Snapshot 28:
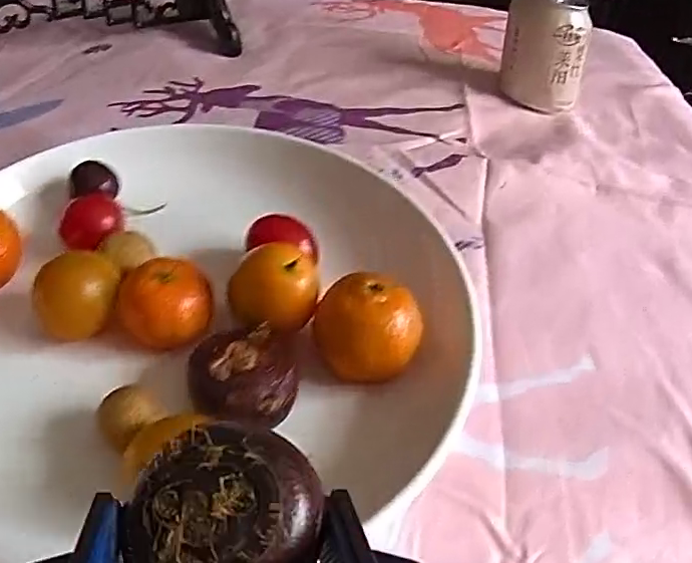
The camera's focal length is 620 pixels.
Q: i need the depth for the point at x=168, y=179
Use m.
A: 0.311
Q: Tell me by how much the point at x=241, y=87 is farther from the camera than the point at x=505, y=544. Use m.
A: 0.238
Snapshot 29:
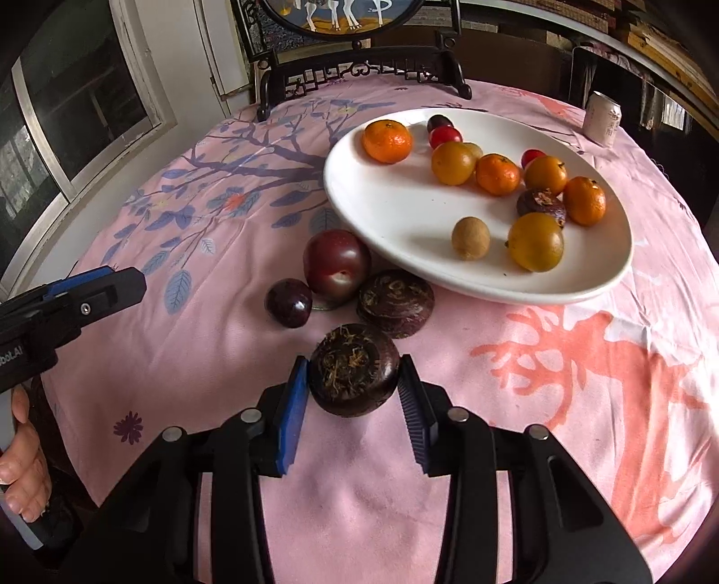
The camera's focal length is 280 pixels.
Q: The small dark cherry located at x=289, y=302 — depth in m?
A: 0.142
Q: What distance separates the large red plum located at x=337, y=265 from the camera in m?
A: 0.143
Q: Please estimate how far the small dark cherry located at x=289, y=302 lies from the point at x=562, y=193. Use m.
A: 0.221
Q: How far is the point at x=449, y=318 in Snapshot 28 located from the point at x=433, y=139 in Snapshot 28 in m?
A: 0.183
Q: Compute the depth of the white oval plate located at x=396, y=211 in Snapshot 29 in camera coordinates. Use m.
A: 0.192
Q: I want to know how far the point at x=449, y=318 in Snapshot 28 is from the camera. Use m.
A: 0.234
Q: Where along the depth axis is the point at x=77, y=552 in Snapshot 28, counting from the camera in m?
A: 0.084
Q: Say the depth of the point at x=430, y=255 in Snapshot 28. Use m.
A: 0.260
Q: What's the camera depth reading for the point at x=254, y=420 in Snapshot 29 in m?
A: 0.073
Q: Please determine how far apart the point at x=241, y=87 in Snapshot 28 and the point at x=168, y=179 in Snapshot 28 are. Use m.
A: 0.150
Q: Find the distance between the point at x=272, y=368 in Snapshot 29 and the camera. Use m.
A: 0.143
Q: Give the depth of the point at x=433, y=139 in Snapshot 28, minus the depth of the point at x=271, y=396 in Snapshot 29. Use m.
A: 0.294
